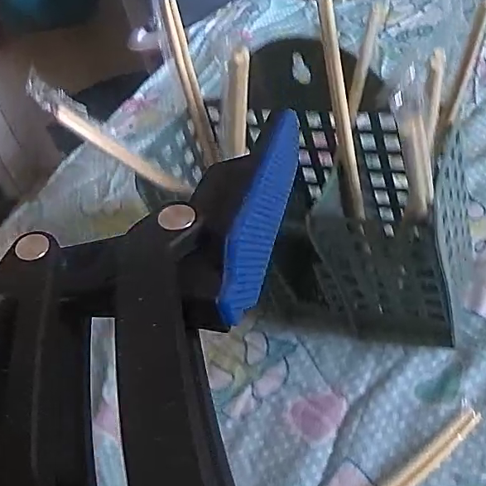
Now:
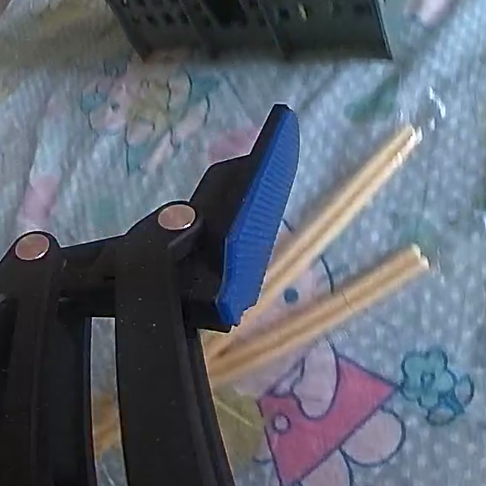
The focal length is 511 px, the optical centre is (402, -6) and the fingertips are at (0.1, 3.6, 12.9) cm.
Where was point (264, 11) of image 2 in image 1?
[345, 302]
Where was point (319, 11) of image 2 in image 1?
[396, 310]
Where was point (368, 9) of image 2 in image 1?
[441, 317]
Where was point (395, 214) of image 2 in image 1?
[458, 476]
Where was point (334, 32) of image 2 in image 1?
[406, 323]
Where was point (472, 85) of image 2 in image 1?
out of view
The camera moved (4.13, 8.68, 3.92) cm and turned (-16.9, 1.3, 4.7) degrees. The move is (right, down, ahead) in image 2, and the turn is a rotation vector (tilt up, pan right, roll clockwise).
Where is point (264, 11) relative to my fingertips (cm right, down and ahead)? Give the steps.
Same point in image 1: (345, 302)
Lens distortion: too large to triangulate
Estimated depth: about 23.8 cm
Right of the camera: about -6.6 cm
Down from the camera: about 0.8 cm
Offset = (right, down, depth) - fingertips = (-6.6, 0.8, 23.8) - (0.1, 3.6, 12.9) = (-6.7, -2.8, 10.9) cm
Between the fingers? no
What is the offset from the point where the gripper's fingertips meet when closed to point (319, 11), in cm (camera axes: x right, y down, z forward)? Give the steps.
Same point in image 1: (396, 310)
Lens distortion: too large to triangulate
Estimated depth: about 23.5 cm
Right of the camera = (x - centre x) * depth / focal length = (319 - 402) * 23.5 / 511 = -3.8 cm
Down from the camera = (y - centre y) * depth / focal length = (11 - (-6)) * 23.5 / 511 = 0.8 cm
Offset = (right, down, depth) - fingertips = (-3.8, 0.8, 23.5) - (0.1, 3.6, 12.9) = (-3.9, -2.8, 10.6) cm
Between the fingers? no
